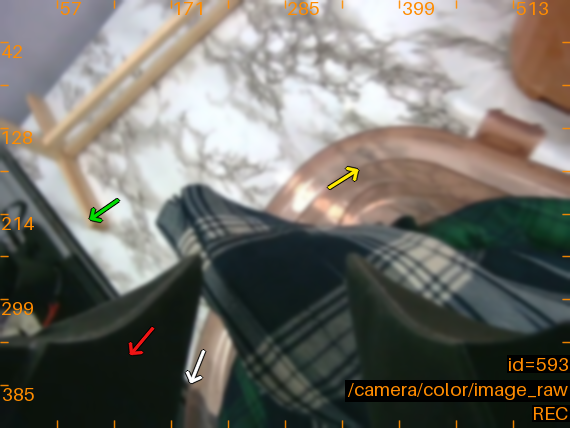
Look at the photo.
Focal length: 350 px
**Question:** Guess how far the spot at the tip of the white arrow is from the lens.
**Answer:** Estimated at 0.246 m.

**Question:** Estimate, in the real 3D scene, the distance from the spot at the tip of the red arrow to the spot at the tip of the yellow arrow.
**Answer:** It's about 0.216 m.

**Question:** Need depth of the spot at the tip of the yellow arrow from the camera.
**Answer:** The camera is 0.267 m from the spot at the tip of the yellow arrow.

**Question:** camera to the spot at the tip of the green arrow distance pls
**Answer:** Around 0.432 m.

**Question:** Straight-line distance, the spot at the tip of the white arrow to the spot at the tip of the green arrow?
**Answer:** Just about 0.281 m.

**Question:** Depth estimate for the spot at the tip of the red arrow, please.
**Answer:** Depth: 0.083 m.

